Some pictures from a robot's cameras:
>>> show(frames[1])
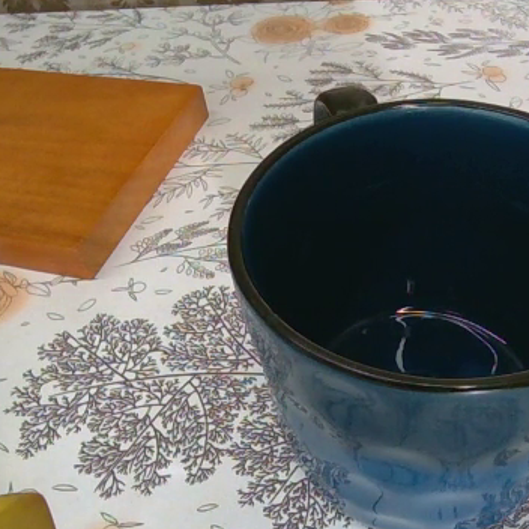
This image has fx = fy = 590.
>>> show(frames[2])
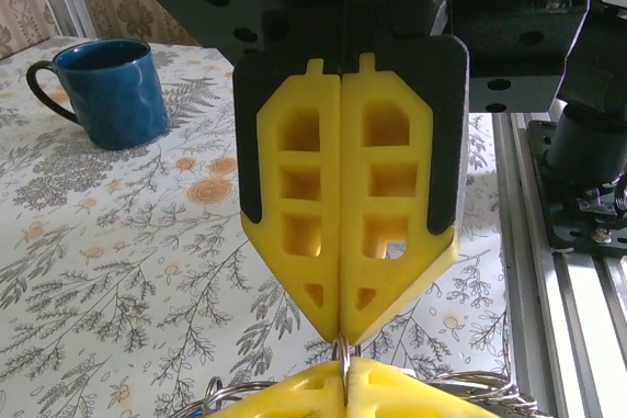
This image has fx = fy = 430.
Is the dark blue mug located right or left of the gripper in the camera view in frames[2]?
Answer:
left
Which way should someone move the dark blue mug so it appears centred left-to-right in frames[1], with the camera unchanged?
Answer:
left
